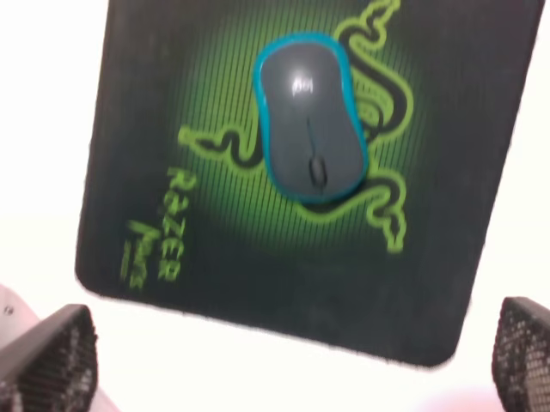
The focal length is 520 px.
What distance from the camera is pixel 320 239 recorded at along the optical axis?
12.72 inches

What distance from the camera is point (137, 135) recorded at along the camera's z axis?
12.61 inches

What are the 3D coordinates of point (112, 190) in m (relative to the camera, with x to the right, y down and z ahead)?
(-0.103, -0.010, 0.328)

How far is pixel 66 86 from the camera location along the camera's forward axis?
0.323 meters

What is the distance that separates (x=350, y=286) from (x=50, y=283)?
193 mm

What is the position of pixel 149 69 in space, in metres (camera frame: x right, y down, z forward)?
(-0.076, -0.081, 0.313)

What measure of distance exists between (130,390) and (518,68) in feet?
1.026

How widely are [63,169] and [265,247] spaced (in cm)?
13.6

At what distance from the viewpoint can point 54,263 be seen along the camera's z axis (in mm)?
340

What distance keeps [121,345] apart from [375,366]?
0.165 m

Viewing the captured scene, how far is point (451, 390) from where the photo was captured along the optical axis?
1.094ft

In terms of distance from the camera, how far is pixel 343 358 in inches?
13.19

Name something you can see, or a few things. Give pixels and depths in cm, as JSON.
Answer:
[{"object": "mouse", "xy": [309, 117], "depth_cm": 27.6}]

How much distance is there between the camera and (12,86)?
32.5cm

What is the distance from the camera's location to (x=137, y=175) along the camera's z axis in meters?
0.325

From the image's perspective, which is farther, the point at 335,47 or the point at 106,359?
the point at 106,359
